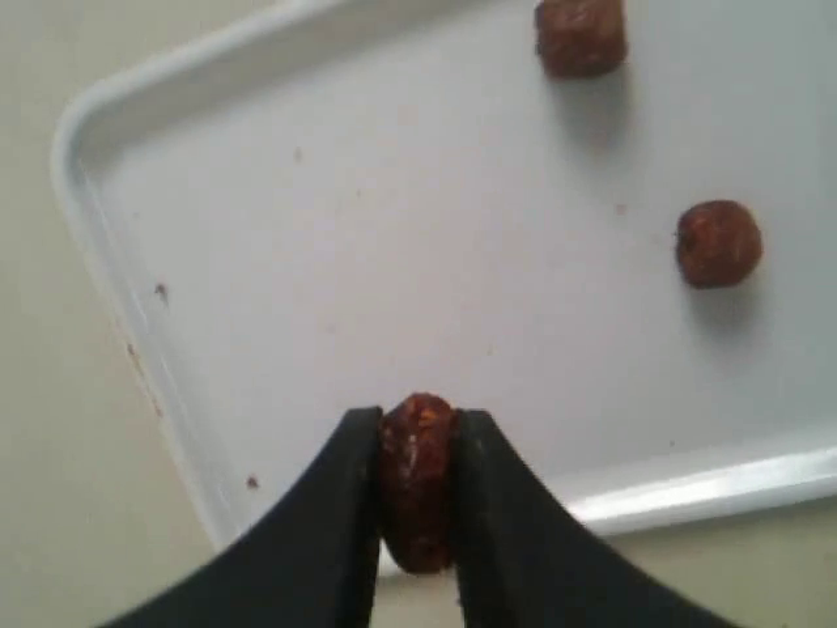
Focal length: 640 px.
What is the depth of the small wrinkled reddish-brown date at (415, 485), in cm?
10.4
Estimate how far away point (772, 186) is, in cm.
19.2
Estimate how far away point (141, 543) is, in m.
0.280
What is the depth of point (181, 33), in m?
0.218
